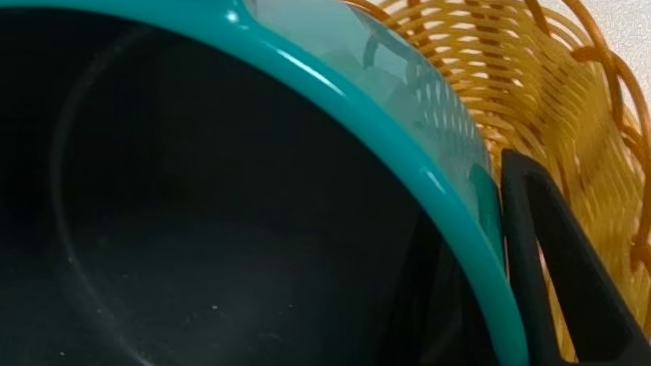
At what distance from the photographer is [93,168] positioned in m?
0.11

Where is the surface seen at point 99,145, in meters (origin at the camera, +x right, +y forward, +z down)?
(-0.036, 0.110, -0.006)

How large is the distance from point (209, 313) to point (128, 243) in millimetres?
18

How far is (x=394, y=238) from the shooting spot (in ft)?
0.35

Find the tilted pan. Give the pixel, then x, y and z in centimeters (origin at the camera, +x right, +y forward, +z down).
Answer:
(123, 263), at (-3.4, 11.7, 1.4)

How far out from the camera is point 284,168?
10.8 cm

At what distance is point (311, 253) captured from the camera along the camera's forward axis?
0.11 m

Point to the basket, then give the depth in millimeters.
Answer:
(582, 125), 168 millimeters

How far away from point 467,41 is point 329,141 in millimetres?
100

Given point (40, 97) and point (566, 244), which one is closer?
point (566, 244)

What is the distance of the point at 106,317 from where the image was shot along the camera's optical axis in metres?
0.12

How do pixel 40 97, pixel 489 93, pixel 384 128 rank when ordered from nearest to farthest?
pixel 384 128 → pixel 40 97 → pixel 489 93

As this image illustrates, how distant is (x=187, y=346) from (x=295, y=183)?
0.119 feet

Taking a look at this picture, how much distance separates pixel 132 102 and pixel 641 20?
6.14 inches

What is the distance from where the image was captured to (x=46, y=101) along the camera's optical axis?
0.339 ft

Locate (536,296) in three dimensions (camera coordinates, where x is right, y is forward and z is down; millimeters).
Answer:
(22, 64, 12)

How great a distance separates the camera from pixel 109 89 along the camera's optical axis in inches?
4.21

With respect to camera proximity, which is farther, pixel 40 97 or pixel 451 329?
pixel 40 97

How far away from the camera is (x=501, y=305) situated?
0.06 m
